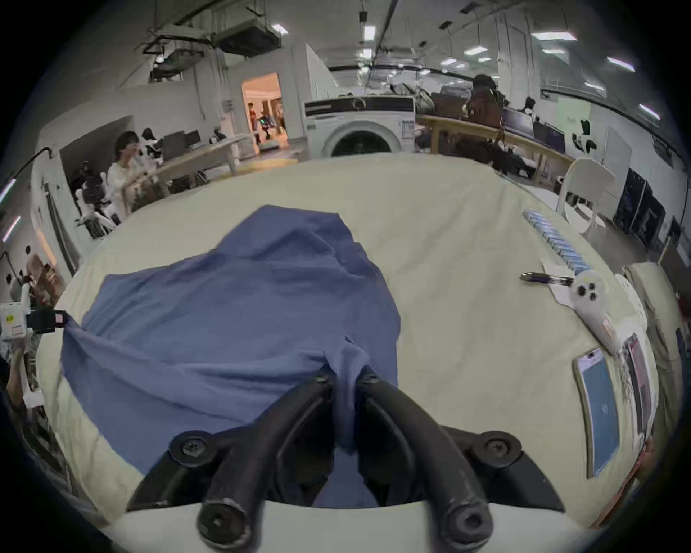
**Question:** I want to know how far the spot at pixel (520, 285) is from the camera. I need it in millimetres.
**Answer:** From the lens, the spot at pixel (520, 285) is about 199 millimeters away.

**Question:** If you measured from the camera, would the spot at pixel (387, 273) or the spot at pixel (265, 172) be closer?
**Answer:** Between the spot at pixel (387, 273) and the spot at pixel (265, 172), the lens is nearest to the spot at pixel (387, 273).

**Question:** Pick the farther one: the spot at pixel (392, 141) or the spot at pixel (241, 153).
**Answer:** Given the spot at pixel (392, 141) and the spot at pixel (241, 153), the farther one from the lens is the spot at pixel (241, 153).

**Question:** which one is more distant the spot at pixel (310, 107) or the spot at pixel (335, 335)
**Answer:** Ranking the spot at pixel (310, 107) and the spot at pixel (335, 335) by depth, the farther comes out as the spot at pixel (310, 107).

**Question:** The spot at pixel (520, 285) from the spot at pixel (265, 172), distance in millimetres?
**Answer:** Straight-line distance, the spot at pixel (520, 285) to the spot at pixel (265, 172): 885 millimeters.

